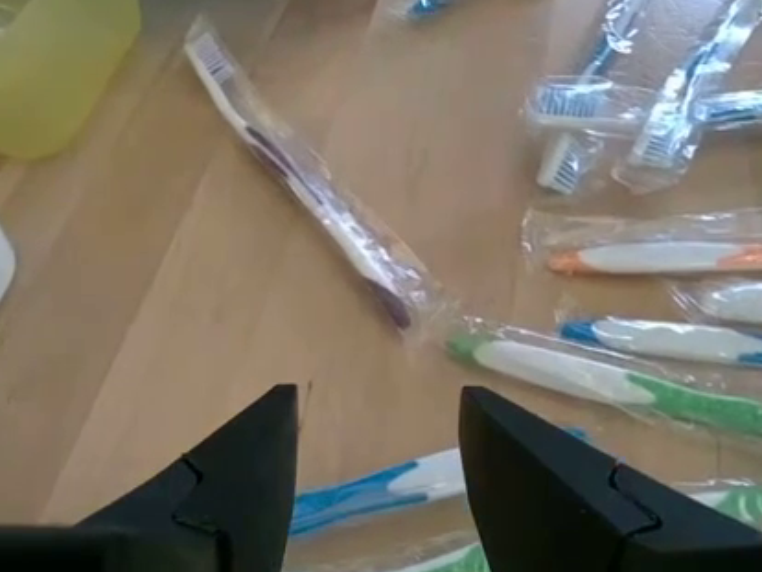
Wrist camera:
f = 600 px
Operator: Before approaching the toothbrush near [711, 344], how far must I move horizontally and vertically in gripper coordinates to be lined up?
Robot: Right: 12.9 centimeters, then down: 2.9 centimeters
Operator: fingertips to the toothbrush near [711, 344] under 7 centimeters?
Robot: No
